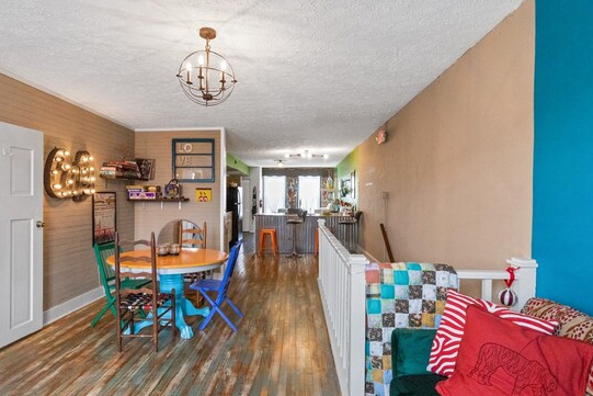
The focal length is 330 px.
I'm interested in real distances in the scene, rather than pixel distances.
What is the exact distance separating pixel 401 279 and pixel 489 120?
1.31m

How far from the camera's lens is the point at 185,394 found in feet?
7.22

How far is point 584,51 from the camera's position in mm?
1613

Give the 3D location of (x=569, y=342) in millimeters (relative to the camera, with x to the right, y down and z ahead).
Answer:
(1025, 545, 1293)

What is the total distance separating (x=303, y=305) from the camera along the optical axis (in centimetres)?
407

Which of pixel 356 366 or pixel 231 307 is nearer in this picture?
pixel 356 366

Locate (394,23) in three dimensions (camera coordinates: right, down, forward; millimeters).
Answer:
(643, -1158, 2206)

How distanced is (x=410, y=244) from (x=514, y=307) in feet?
6.54

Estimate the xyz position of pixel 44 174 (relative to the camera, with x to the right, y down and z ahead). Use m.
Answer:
(-2.67, -0.24, 3.36)

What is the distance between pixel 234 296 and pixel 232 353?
61.7 inches

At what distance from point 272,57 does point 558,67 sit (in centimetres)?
189

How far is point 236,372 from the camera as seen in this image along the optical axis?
8.19 ft

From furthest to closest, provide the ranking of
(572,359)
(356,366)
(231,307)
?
(231,307) > (356,366) > (572,359)

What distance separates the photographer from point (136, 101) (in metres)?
3.86

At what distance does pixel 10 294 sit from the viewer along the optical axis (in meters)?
2.85

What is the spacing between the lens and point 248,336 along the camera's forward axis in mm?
3154

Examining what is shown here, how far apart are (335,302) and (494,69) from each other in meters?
2.06

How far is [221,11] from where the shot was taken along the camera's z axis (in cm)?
202

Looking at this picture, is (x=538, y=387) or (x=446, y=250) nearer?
(x=538, y=387)

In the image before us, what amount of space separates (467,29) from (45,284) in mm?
4505

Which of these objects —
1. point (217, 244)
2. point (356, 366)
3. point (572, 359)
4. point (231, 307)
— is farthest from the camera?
point (217, 244)

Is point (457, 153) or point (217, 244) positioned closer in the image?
point (457, 153)

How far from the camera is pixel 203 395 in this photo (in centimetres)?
220
